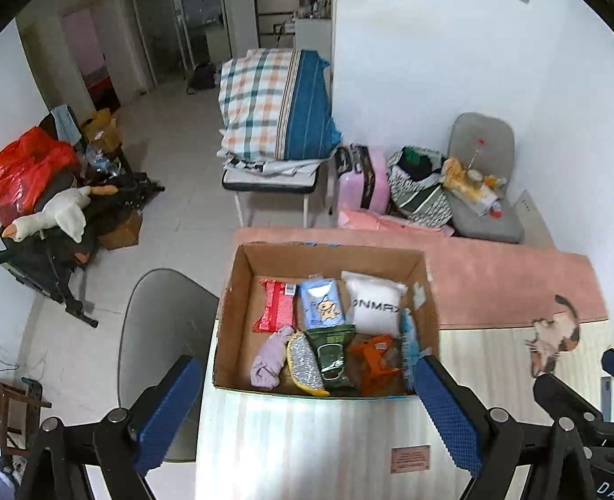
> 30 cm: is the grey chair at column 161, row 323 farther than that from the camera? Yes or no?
Yes.
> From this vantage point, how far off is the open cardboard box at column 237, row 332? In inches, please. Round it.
17 in.
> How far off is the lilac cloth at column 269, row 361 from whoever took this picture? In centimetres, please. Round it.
39 cm.
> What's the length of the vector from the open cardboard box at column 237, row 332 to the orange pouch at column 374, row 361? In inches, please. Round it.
9 in.
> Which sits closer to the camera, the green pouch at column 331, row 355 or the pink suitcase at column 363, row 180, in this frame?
The green pouch.
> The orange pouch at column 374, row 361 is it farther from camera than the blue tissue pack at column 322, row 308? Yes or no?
No.
